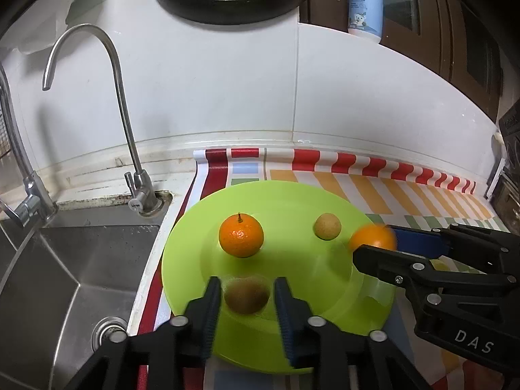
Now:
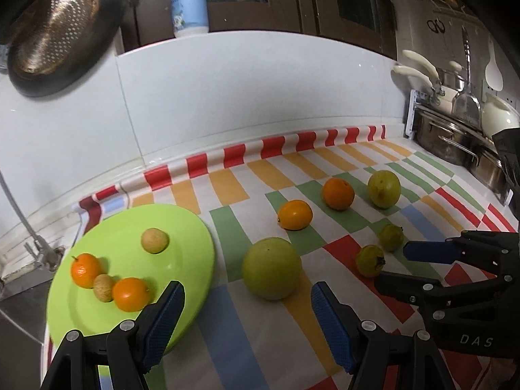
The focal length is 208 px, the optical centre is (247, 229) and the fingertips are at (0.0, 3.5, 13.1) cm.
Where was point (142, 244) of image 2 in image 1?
[314, 226]
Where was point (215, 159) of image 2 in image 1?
[360, 164]
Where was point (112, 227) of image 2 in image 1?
[268, 195]
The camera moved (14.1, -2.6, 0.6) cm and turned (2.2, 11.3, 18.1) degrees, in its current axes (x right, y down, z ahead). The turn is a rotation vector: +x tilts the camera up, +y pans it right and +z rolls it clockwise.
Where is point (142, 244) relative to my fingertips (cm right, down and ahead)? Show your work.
In image 1: (314, 226)
Lens distortion: too large to triangulate
Depth ≈ 20.2 cm
Right of the camera ≈ -11.2 cm
Down from the camera ≈ 1.6 cm
From the fingertips = (right, down, depth) − fingertips = (-11.2, 1.6, 20.2) − (0.0, 3.5, 13.1) = (-11.2, -1.9, 7.1) cm
Between the fingers? no
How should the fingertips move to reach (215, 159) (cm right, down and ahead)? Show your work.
In image 1: (360, 164)
Lens distortion: too large to triangulate
Depth ≈ 33.5 cm
Right of the camera ≈ -5.4 cm
Down from the camera ≈ -11.9 cm
From the fingertips = (right, down, depth) − fingertips = (-5.4, -11.9, 33.5) − (0.0, 3.5, 13.1) = (-5.4, -15.4, 20.4) cm
Between the fingers? no
